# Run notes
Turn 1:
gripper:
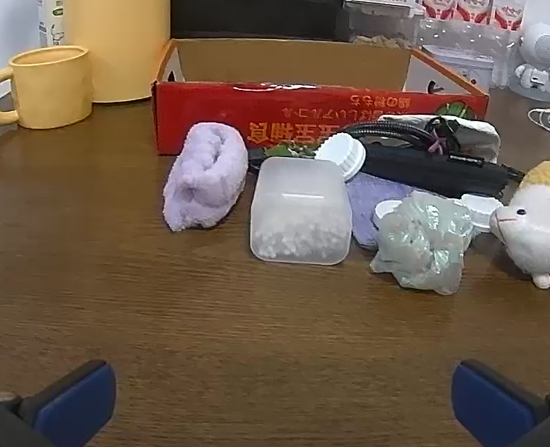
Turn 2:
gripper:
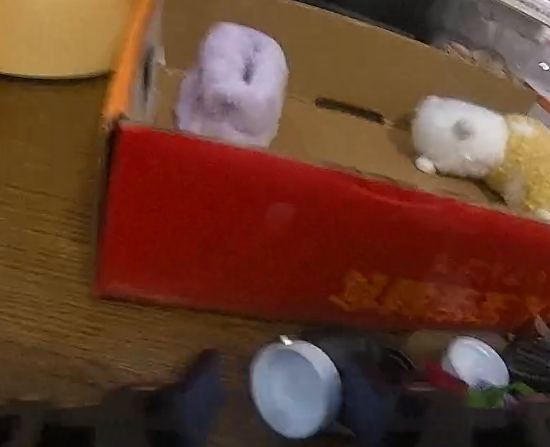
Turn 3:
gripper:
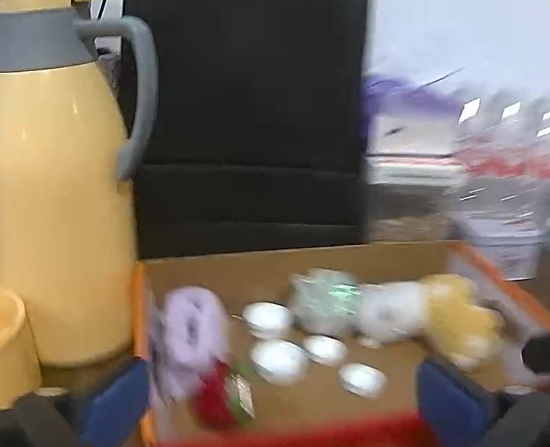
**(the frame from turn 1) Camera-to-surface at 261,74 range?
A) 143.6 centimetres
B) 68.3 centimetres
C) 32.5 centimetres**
B) 68.3 centimetres

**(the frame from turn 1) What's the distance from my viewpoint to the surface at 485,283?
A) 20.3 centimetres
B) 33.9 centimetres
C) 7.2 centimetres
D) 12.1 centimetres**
B) 33.9 centimetres

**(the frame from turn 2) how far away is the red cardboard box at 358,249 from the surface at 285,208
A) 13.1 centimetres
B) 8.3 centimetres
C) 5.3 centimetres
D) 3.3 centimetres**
D) 3.3 centimetres

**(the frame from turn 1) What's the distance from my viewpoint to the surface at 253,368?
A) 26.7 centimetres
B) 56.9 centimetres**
A) 26.7 centimetres

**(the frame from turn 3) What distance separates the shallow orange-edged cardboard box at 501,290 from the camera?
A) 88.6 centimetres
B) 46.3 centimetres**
B) 46.3 centimetres

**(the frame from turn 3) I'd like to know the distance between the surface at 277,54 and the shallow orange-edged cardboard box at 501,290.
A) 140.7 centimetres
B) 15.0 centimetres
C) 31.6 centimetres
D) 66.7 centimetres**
C) 31.6 centimetres

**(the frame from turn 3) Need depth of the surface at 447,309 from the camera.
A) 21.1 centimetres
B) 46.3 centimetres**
B) 46.3 centimetres

